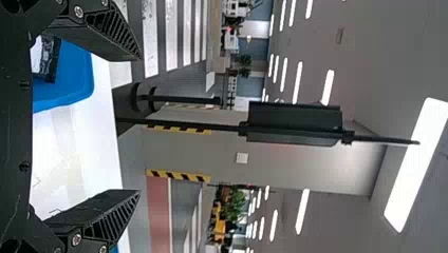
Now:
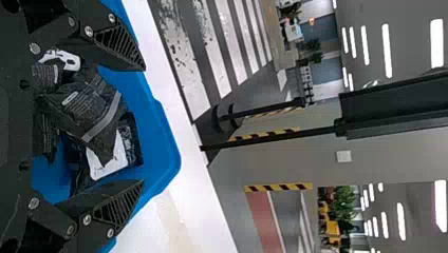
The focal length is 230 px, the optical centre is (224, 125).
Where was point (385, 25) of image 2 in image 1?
[300, 63]
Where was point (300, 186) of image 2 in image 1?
[200, 178]
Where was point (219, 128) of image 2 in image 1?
[135, 106]
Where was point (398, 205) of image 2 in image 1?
[275, 211]
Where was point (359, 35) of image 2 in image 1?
[282, 64]
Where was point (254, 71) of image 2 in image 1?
[185, 63]
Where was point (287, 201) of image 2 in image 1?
[185, 197]
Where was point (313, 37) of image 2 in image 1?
[246, 53]
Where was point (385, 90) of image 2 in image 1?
[284, 106]
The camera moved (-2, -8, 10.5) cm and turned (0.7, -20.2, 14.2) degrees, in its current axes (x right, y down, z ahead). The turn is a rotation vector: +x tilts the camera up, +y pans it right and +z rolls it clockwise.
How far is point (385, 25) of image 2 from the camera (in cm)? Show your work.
Match in image 1: (300, 63)
Lens distortion: small
Without the rotation = (300, 63) rotated by (-0.7, 20.2, -14.2) degrees = (382, 23)
Shift in x = 382 − 385 = -3 px, too small to triangulate
Depth ≈ 514.1 cm
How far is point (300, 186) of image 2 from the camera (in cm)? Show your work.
Match in image 1: (200, 178)
Lens distortion: small
Without the rotation = (200, 178) rotated by (-0.7, 20.2, -14.2) degrees = (297, 177)
Shift in y = 177 − 186 = -9 px, too small to triangulate
Depth ≈ 256.5 cm
